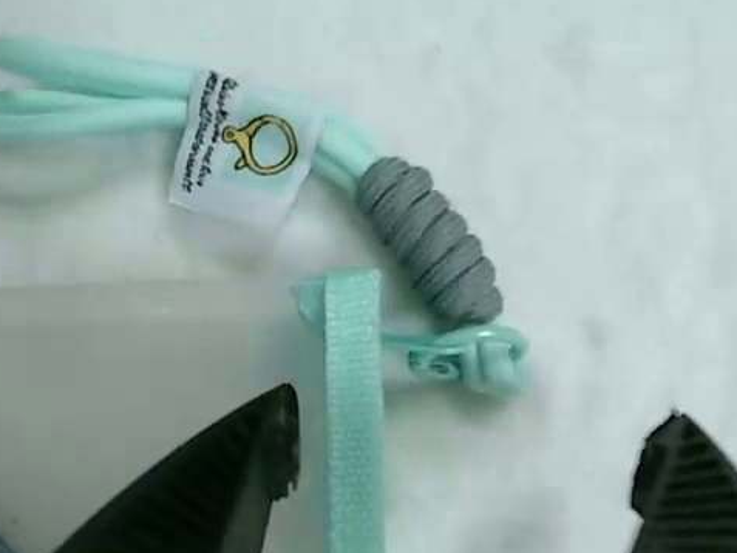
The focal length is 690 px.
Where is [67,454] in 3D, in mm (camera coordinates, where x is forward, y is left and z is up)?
(155, 69, -41)

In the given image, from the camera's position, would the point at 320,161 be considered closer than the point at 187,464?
No

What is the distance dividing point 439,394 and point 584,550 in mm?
45

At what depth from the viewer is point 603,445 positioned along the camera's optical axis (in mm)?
153

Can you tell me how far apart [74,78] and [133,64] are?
0.046 ft

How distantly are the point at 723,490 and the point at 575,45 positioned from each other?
0.107 m

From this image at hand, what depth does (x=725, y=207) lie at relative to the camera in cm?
16.1

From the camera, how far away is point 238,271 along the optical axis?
162 mm

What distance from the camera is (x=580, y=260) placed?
160 mm

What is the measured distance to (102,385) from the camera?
0.158 meters

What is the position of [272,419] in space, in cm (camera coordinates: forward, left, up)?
(12.1, 1.7, -2.5)

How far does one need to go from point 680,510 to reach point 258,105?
0.117 meters

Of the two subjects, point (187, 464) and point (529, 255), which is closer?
point (187, 464)

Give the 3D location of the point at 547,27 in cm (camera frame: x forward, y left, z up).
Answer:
(16.9, -4.2, 5.8)

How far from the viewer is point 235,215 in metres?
0.161

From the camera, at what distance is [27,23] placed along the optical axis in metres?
0.173

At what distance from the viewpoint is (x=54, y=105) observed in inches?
6.32

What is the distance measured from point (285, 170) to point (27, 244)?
6.5 centimetres

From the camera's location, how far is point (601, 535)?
14.9 centimetres

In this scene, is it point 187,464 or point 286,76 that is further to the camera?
point 286,76
